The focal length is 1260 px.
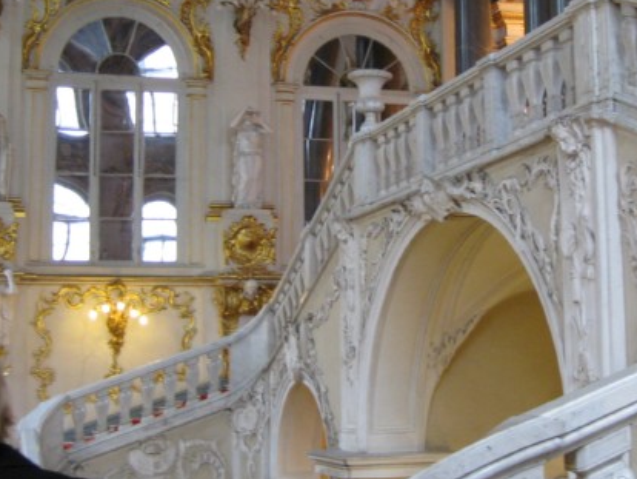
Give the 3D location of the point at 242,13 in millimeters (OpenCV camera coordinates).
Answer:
(-971, -2879, 16011)

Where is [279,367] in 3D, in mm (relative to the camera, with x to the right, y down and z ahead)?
(-393, 1297, 13000)

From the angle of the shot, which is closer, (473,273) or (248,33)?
(473,273)

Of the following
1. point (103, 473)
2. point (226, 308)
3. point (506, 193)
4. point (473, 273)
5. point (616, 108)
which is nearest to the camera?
point (616, 108)

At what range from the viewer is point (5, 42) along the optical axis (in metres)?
15.5

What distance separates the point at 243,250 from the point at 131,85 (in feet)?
8.31

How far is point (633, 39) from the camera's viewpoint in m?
6.71

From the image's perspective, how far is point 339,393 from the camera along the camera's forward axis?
36.3ft

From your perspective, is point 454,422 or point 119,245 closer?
point 454,422

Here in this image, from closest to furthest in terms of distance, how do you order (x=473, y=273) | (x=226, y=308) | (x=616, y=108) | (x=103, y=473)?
(x=616, y=108), (x=473, y=273), (x=103, y=473), (x=226, y=308)

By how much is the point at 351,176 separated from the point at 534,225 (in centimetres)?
352

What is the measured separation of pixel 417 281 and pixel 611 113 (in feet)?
11.9

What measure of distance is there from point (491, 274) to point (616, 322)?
351cm

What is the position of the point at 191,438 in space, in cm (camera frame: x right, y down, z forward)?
(-134, 210, 1370)

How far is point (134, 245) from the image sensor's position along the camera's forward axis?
623 inches

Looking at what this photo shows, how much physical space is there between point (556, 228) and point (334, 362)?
4.34 m

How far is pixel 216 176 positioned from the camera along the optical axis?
15.9m

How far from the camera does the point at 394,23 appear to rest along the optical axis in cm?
1672

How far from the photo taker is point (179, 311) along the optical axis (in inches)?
616

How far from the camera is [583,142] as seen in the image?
6.93 metres

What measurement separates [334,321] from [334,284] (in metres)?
0.33

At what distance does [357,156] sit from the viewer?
10.7m

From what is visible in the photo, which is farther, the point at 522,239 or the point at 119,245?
the point at 119,245
